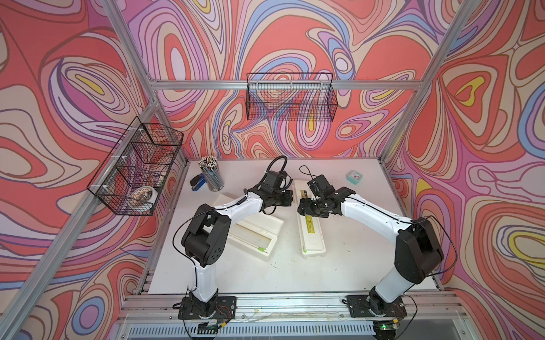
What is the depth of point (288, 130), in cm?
112.5
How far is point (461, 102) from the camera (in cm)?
73.7
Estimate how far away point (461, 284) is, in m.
0.744
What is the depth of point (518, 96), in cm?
56.4
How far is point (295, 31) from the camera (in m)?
0.787
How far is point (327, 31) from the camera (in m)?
0.787
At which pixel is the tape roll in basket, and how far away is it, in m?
(144, 193), 0.743 m
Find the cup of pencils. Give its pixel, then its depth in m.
(209, 164), 0.953 m
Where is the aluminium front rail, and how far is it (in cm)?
(294, 318), 73.6 cm
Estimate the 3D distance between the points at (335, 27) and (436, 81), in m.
0.479
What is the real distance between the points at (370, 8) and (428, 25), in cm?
23.3
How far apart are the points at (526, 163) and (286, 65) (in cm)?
82.3
